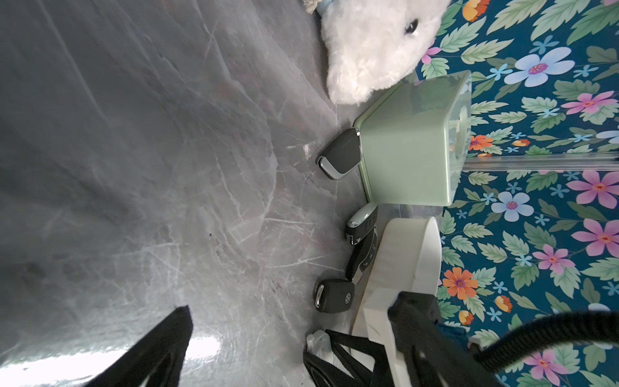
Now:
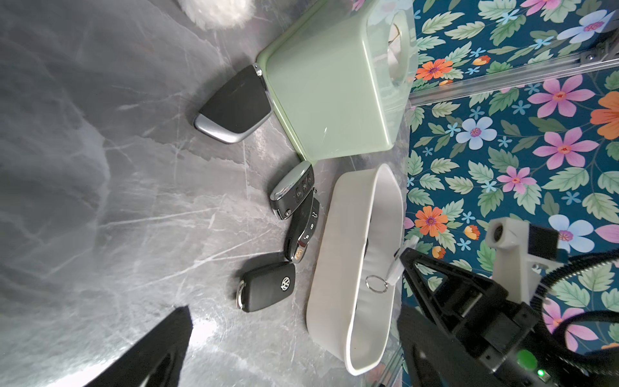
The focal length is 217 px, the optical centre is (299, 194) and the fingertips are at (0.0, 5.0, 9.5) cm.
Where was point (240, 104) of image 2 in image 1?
[345, 153]
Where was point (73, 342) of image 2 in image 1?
[238, 291]
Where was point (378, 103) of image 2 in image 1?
[446, 172]
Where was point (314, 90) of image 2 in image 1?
[396, 152]
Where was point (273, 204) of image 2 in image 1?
[348, 230]
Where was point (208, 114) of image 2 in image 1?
[328, 157]
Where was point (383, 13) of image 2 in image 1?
[456, 109]
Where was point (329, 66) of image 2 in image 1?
[413, 140]
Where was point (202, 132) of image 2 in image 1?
[322, 168]
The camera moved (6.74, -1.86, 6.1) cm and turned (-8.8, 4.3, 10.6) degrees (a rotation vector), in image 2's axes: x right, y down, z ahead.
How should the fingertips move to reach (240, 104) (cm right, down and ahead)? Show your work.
In image 1: (345, 153)
Lens distortion: small
Without the rotation = (345, 153) rotated by (8.8, -4.3, -10.6) degrees = (318, 111)
Shift in x = 318 - 240 = 78 px
Pixels from centre = 318 - 299 = 19 px
Depth = (focal length * move right - pixels from centre * move ahead) / shift = (217 * 6.74 - 19 * 6.1) / 78 = (1462.58 - 115.9) / 78 = 1346.68 / 78 = 17.3 cm
Right of the camera ≈ -4.7 cm
Down from the camera ≈ -6.7 cm
From the fingertips = (right, down, depth) - fingertips = (-4.7, -6.7, 17.3) - (0.0, 5.0, 9.5) = (-4.7, -11.7, 7.8) cm
Between the fingers? no
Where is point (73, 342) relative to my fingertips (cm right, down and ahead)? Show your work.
In image 1: (238, 291)
Lens distortion: small
Without the rotation = (238, 291) rotated by (8.8, -4.3, -10.6) degrees = (240, 265)
Shift in x = 240 - 73 = 167 px
Pixels from centre = 240 - 299 = -59 px
Depth = (focal length * move right - pixels from centre * move ahead) / shift = (217 * 6.74 - (-59) * 6.1) / 167 = (1462.58 - (-359.9)) / 167 = 1822.48 / 167 = 10.9 cm
Right of the camera ≈ -11.4 cm
Down from the camera ≈ 7.0 cm
From the fingertips = (right, down, depth) - fingertips = (-11.4, 7.0, 10.9) - (0.0, 5.0, 9.5) = (-11.4, 2.0, 1.4) cm
Between the fingers? no
